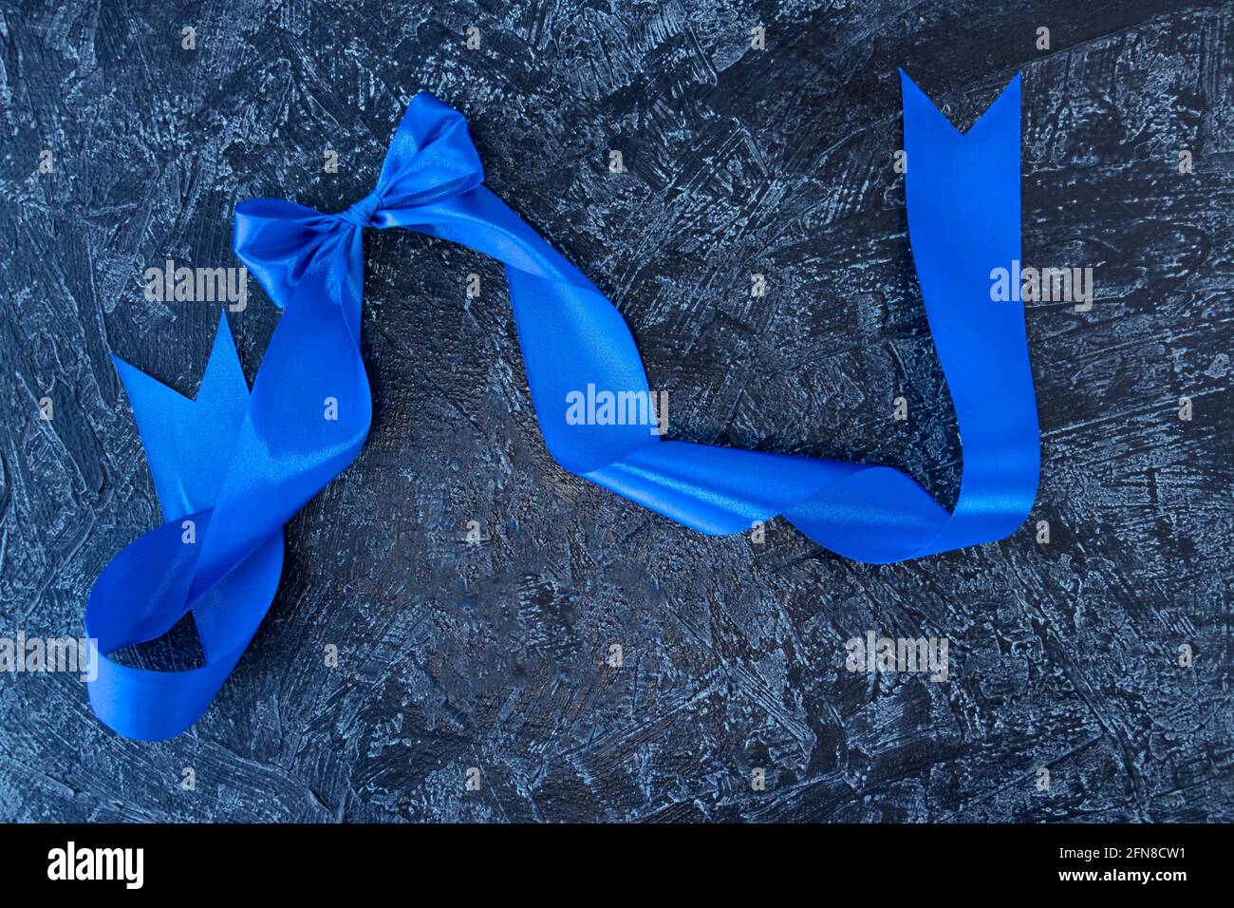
### Is the breadth of the bow loop @ (428, 159) smaller than 1 inch? Answer yes or no.
No.

### What length does the bow knot @ (398, 188) have in inches?
About 3.4 inches, I think.

### how far between the bow loop @ (428, 159) and the blue satin ribbon @ (567, 356)
Answer in inches.
They're about 3.2 inches apart.

